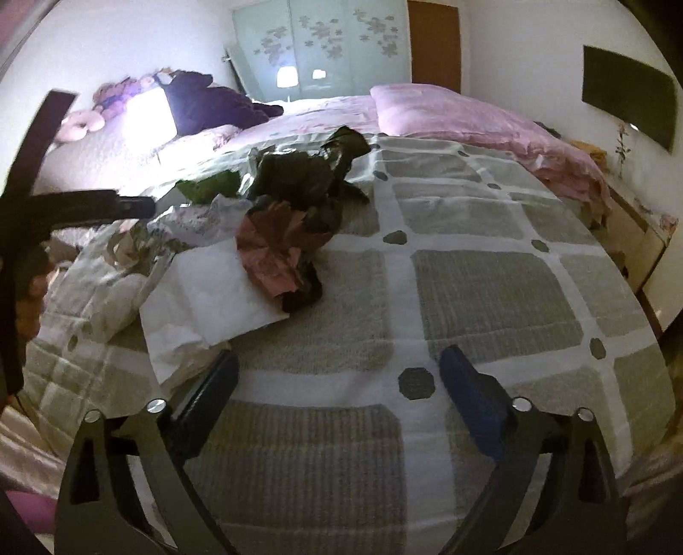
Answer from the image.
point (249, 76) distance from viewpoint (millimetres): 2469
camera range to point (487, 270) (millimetres): 149
true distance point (367, 91) to point (121, 280) (millimetres): 3601
lens-to-point (277, 200) distance (millimetres): 162
point (367, 91) compared to point (191, 377), nearer: point (191, 377)
